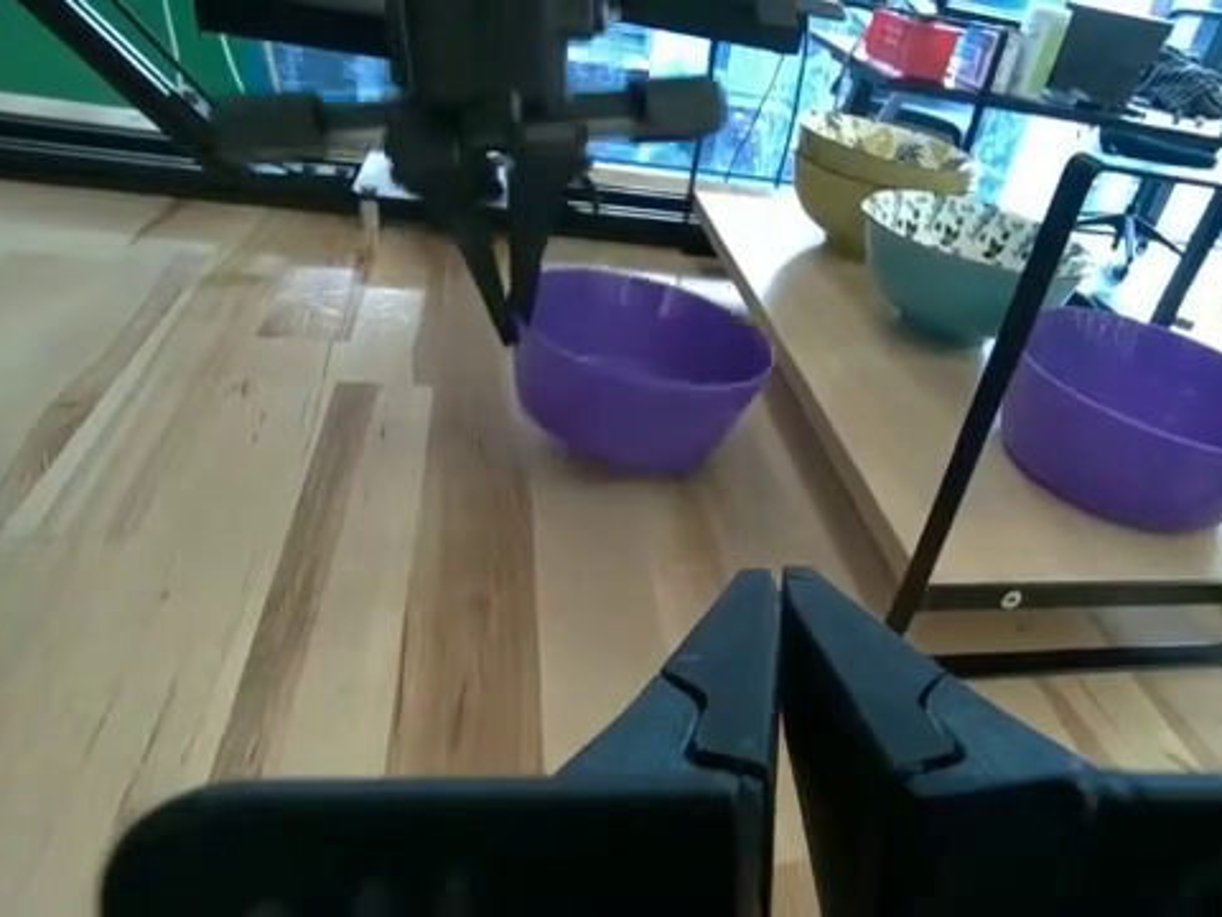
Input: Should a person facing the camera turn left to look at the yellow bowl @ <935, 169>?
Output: Yes.
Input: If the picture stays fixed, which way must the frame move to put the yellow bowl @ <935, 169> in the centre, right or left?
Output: Right.
